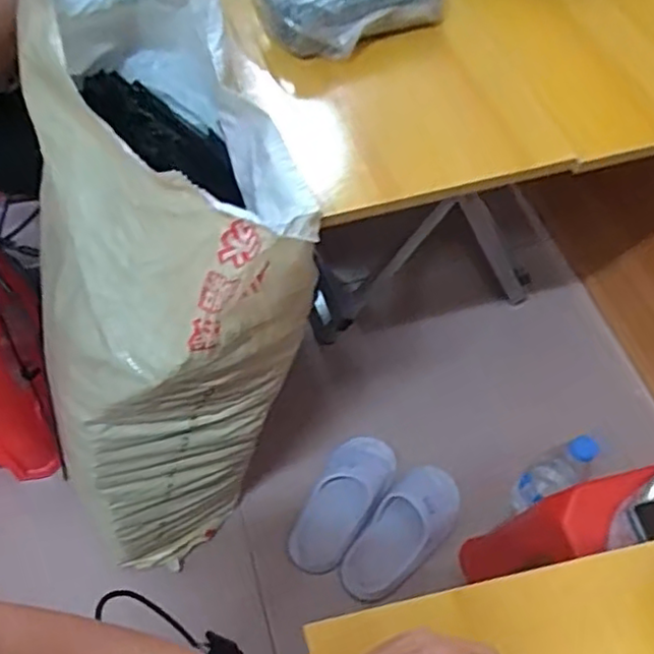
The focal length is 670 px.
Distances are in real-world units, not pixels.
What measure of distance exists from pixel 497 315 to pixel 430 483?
15.12 inches

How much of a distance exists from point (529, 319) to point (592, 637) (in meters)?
0.843

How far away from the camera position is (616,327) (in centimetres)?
118.9

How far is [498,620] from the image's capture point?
17.09 inches

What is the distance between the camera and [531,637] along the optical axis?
0.431 meters

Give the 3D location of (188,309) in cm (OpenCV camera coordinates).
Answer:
(-11.0, -1.3, 52.6)

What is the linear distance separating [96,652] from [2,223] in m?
0.791

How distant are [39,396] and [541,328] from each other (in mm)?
851

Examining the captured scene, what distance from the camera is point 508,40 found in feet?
3.261

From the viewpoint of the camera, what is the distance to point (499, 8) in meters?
0.991

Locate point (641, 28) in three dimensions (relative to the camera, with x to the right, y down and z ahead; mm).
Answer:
(400, -379, 937)

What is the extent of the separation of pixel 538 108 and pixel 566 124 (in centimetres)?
4.3

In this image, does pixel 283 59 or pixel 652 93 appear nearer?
pixel 283 59

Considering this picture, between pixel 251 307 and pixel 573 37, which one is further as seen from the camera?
pixel 573 37

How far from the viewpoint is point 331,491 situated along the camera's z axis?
968mm

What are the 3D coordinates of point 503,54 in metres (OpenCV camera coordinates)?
(0.242, -0.374, 0.991)

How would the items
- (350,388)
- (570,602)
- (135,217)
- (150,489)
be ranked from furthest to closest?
1. (350,388)
2. (150,489)
3. (135,217)
4. (570,602)

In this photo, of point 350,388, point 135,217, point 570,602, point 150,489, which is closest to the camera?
point 570,602

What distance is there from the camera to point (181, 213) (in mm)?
513

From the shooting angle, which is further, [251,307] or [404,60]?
[404,60]

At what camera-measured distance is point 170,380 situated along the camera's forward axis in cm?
57.2

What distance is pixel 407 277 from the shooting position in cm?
124.4

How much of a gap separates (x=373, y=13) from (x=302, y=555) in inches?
27.08
